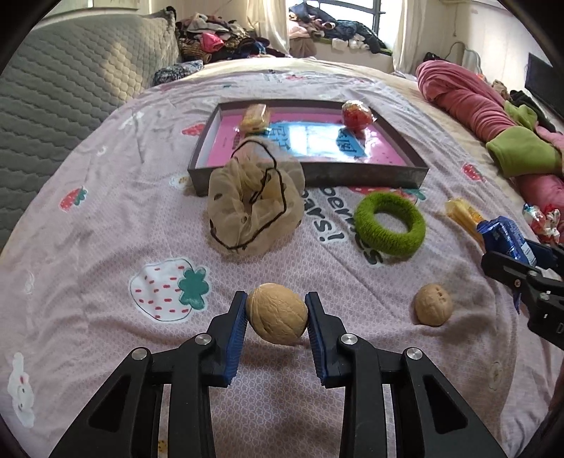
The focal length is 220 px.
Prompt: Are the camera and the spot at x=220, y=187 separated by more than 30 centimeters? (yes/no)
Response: no

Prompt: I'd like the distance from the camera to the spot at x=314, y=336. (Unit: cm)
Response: 8.9

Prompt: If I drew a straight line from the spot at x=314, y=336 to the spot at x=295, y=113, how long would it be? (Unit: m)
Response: 0.399

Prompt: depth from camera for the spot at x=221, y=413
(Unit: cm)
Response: 10.0

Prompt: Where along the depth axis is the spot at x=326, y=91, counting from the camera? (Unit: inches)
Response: 18.0

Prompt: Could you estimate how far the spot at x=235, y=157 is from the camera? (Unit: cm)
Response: 19.6

